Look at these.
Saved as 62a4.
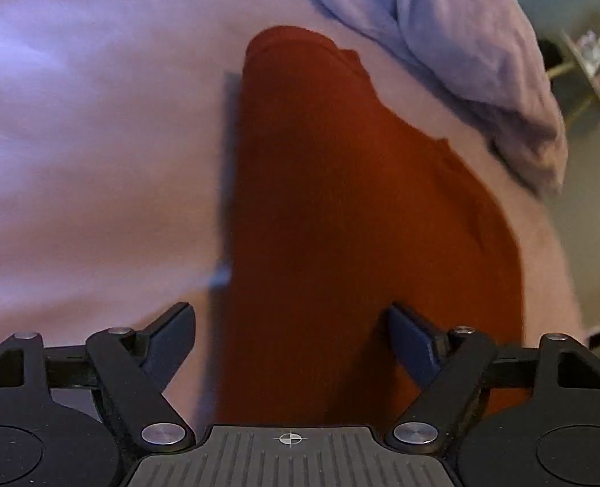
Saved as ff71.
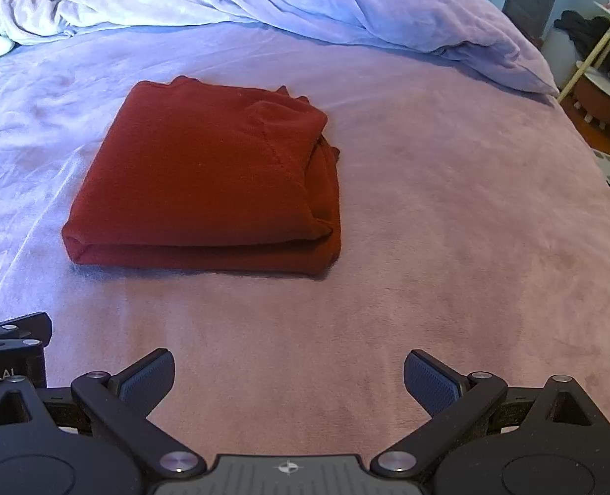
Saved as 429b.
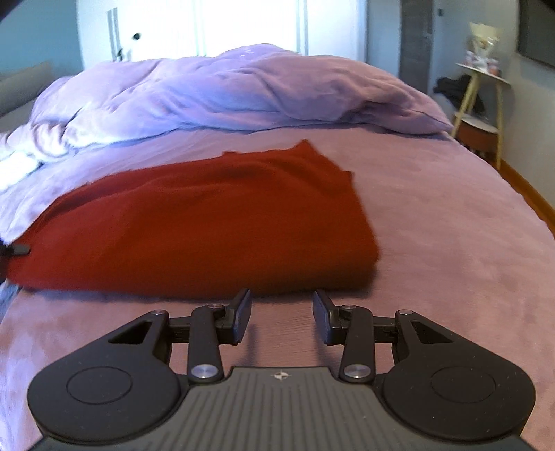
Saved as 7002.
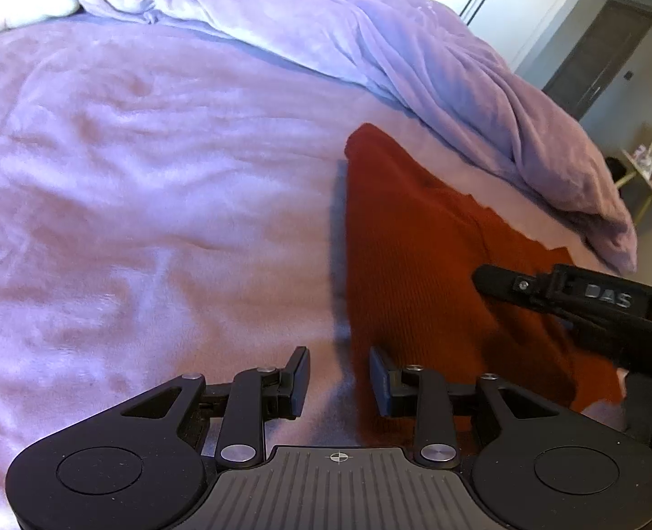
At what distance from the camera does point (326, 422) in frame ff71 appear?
0.224 metres.
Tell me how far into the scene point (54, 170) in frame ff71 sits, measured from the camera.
0.356 metres.
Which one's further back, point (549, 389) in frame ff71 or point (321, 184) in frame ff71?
Point (321, 184) in frame ff71.
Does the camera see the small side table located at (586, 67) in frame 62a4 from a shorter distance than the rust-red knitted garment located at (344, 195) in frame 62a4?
Nope.
